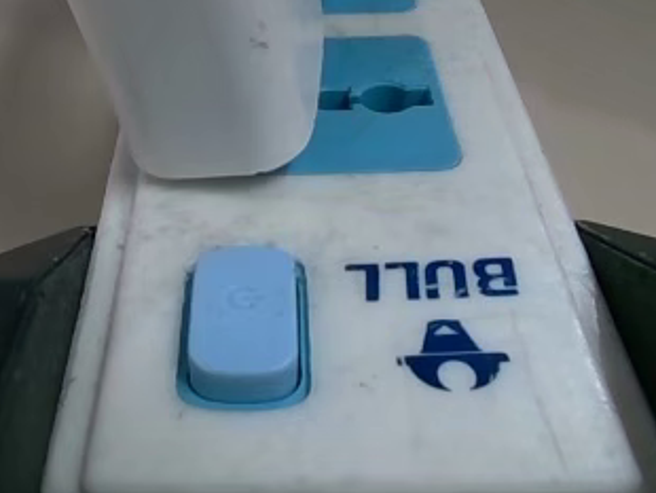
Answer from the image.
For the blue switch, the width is 0.5 in.
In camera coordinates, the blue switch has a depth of 3.2 in.
